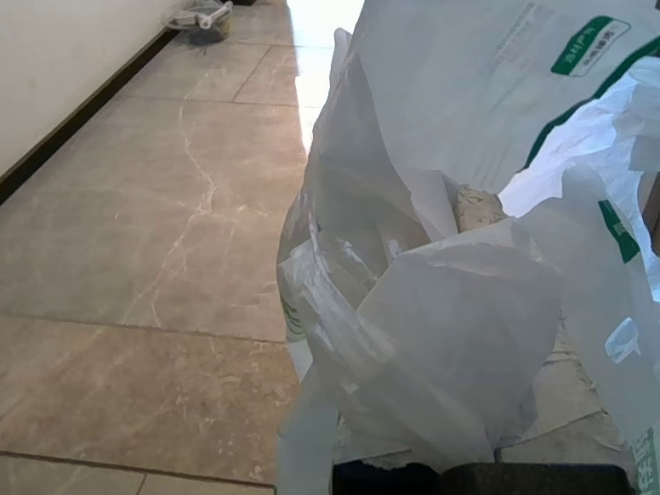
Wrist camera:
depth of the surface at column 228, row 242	121.2 centimeters.
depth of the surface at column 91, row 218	130.5 centimeters.
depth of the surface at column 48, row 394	97.0 centimeters.
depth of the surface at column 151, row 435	89.5 centimeters.
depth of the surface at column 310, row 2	225.0 centimeters.
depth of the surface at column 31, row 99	143.9 centimeters.
